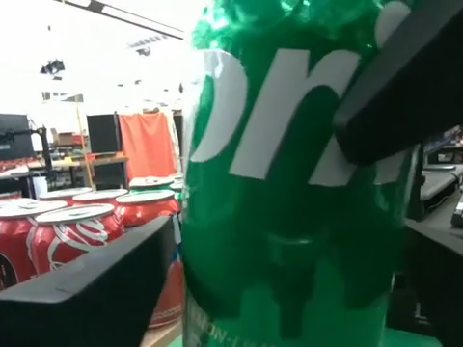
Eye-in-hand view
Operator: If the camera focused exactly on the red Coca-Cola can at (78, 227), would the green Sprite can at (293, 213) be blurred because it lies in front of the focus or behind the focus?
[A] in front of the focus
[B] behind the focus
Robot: [A] in front of the focus
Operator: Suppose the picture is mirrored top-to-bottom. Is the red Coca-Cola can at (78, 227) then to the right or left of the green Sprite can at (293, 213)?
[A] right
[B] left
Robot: [B] left
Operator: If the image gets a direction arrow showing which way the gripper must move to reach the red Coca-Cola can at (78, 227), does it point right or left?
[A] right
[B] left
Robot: [B] left
